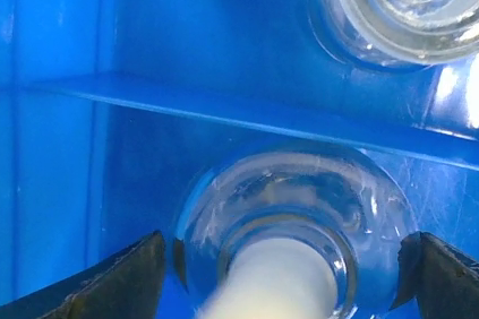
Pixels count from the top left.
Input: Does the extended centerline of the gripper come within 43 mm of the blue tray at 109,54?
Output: Nope
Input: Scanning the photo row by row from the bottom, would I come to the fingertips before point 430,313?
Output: Nope
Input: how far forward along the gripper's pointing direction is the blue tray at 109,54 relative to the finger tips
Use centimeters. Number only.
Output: 6.4
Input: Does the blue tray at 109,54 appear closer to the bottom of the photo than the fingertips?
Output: Nope
